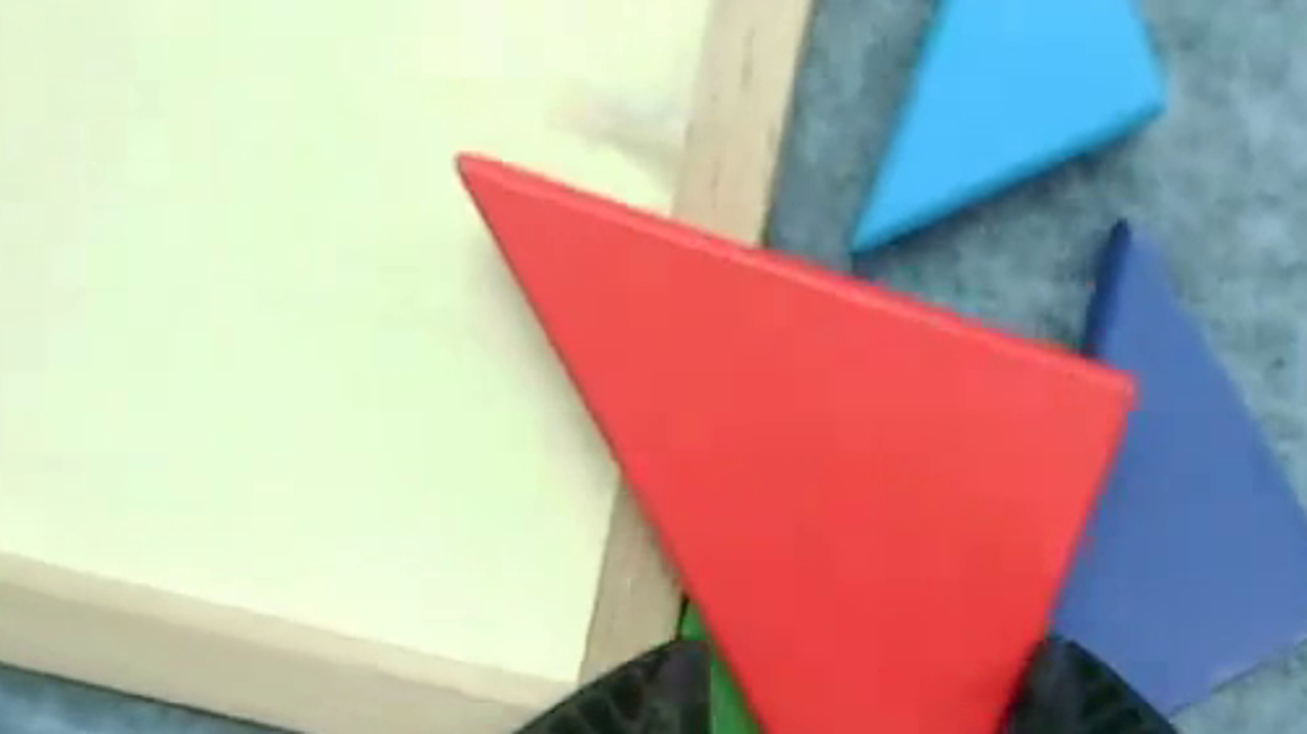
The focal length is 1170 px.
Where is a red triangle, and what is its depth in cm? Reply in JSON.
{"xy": [865, 472], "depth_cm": 11.9}
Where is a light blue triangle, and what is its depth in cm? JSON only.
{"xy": [1040, 68], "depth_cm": 11.8}
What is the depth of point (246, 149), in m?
0.13
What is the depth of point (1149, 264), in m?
0.12
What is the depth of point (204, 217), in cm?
13.2
